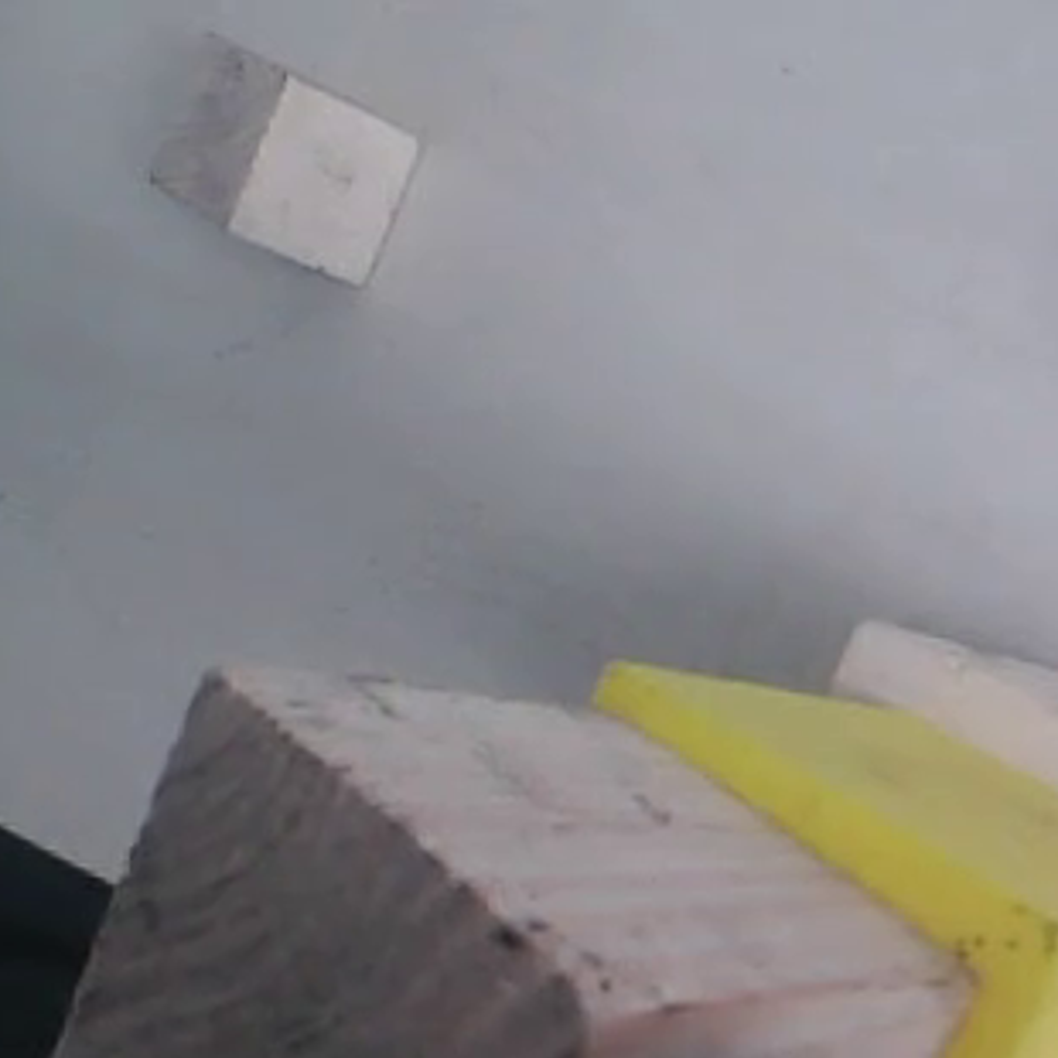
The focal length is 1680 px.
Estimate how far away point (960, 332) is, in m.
0.322
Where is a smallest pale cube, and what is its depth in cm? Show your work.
Location: (284, 162)
Edges: (247, 240), (322, 91)
Apparent span = sqrt((322 - 247)^2 + (240 - 91)^2) = 167 px
Actual span ≈ 3.9 cm
Depth = focal length * actual span / apparent span = 1680 * 3.9 / 167 = 39.2 cm
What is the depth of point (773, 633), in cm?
34.3
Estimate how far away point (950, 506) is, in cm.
32.0
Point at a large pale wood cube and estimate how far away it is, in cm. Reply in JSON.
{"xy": [435, 947], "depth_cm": 11.8}
